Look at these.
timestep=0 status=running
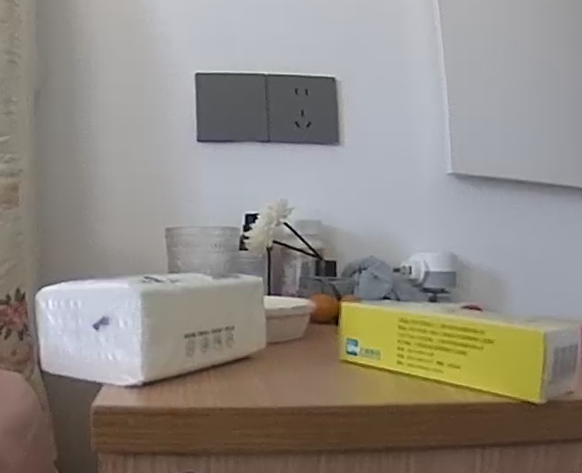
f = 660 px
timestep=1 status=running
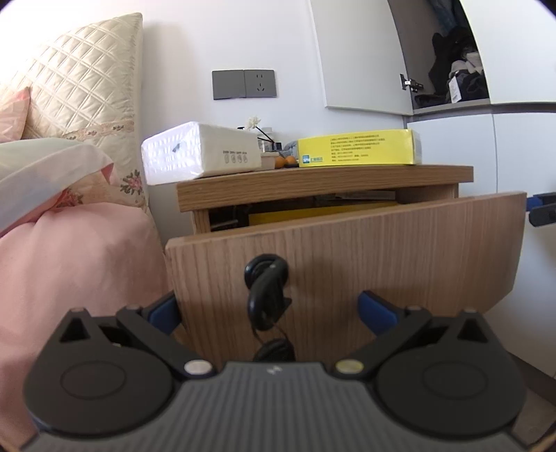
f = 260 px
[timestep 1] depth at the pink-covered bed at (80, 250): 0.183 metres
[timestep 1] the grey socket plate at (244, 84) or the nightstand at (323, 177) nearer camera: the nightstand
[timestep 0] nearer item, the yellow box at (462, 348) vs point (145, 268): the yellow box at (462, 348)
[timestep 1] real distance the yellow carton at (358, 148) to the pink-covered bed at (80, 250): 0.315 metres
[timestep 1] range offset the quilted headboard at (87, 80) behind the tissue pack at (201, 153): 0.135 metres
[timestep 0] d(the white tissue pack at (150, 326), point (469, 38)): 0.634 metres
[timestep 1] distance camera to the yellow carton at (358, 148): 0.285 metres
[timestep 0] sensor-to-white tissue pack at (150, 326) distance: 0.348 metres
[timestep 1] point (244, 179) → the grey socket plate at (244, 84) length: 0.522 metres
